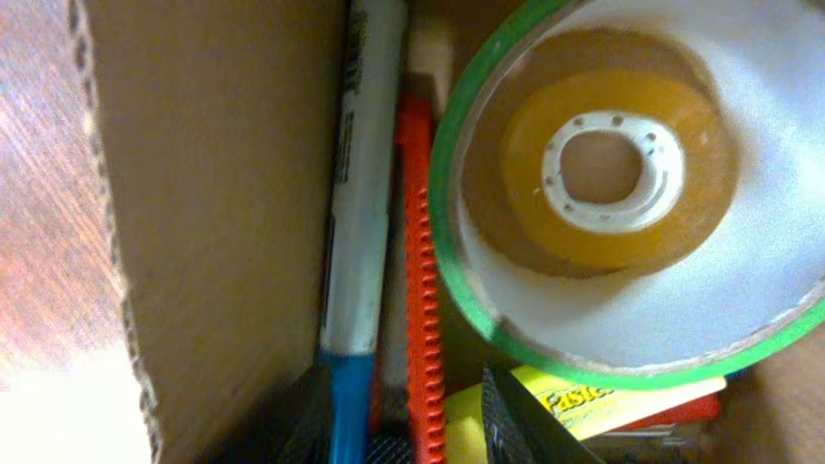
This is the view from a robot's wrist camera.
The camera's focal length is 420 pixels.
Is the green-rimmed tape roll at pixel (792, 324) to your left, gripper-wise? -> no
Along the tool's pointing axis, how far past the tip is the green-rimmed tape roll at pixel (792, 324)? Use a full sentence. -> Along the gripper's pointing direction, the green-rimmed tape roll at pixel (792, 324) lies ahead of the fingertips by 0.7in.
